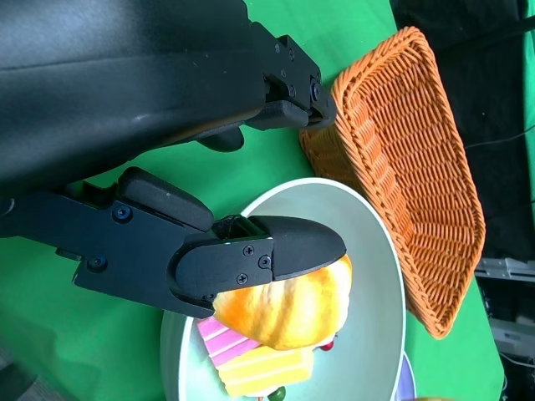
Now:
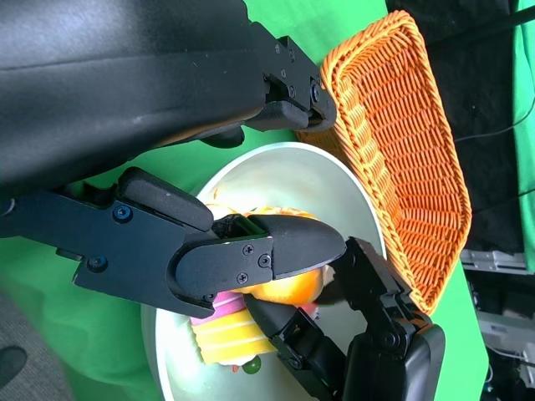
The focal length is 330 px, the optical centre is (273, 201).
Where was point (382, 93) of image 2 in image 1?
[392, 108]
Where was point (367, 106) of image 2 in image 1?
[376, 121]
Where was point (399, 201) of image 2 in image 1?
[410, 216]
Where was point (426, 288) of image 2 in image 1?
[441, 307]
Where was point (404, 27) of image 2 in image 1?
[414, 43]
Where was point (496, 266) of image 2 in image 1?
[509, 273]
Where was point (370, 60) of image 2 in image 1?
[380, 76]
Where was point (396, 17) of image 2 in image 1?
[406, 33]
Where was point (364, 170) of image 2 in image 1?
[377, 192]
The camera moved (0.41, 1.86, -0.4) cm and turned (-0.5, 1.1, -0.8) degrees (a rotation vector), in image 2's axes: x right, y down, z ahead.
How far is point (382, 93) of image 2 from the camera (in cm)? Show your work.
Match in image 1: (392, 108)
Lens distortion: small
With the camera's turn undone = (392, 108) rotated by (0.5, -1.1, 0.8) degrees = (386, 107)
Parallax in y = 107 - 93 = 14 px
Pixels from centre = 107 - 201 = -94 px
Depth = (focal length · move down - pixels from centre · move ahead) / parallax = (330 · 1.86 - (-94) · (-0.4)) / 14 = (613.8 - 37.6) / 14 = 576.2 / 14 = 41.2 cm
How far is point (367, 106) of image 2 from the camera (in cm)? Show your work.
Match in image 1: (376, 121)
Lens distortion: small
With the camera's turn undone = (376, 121) rotated by (0.5, -1.1, 0.8) degrees = (370, 120)
Parallax in y = 120 - 106 = 14 px
Pixels from centre = 120 - 201 = -81 px
Depth = (focal length · move down - pixels from centre · move ahead) / parallax = (330 · 1.86 - (-81) · (-0.4)) / 14 = (613.8 - 32.4) / 14 = 581.4 / 14 = 41.5 cm
